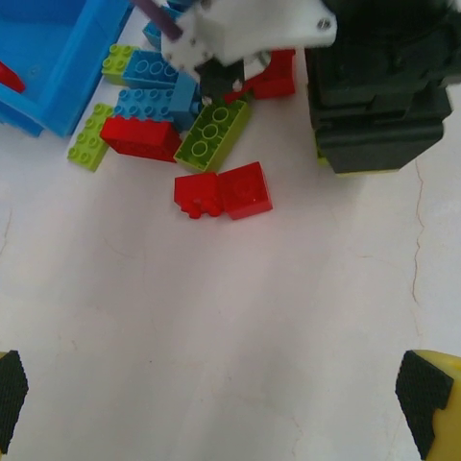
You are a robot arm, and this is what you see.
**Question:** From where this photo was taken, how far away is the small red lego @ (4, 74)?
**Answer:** 39.9 cm.

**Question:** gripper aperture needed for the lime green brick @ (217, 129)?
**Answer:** 3.6 cm.

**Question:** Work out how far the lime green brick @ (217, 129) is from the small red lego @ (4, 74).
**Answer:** 26.2 cm.

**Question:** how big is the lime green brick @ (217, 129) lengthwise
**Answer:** 6.2 cm.

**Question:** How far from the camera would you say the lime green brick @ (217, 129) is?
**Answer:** 29.2 cm.

